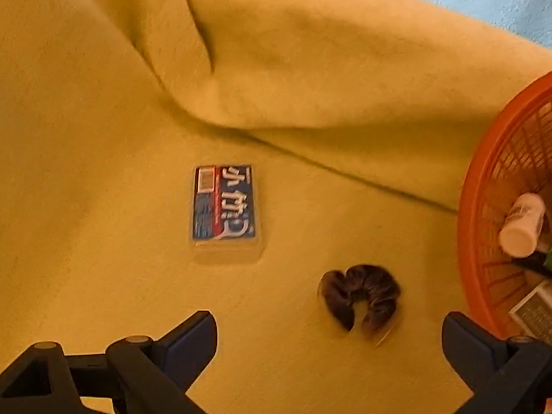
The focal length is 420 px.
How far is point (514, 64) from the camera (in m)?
0.262
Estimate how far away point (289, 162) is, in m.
0.395
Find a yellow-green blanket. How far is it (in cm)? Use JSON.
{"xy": [59, 138], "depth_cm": 24.8}
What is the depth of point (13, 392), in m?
0.066
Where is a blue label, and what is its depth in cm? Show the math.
Location: (225, 214)
Opposite edges: (192, 204), (254, 202)
Apparent size = sqrt((254 - 192)^2 + (204 - 202)^2) = 62 px
Real size ≈ 4.9 cm
Distance from the camera = focal length * real size / apparent size = 420 * 4.9 / 62 = 33.2 cm
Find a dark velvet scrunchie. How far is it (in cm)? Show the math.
Location: (362, 302)
Opposite edges: (322, 298), (399, 298)
Apparent size = 399 - 322 = 77 px
Real size ≈ 5.5 cm
Distance from the camera = focal length * real size / apparent size = 420 * 5.5 / 77 = 30.0 cm
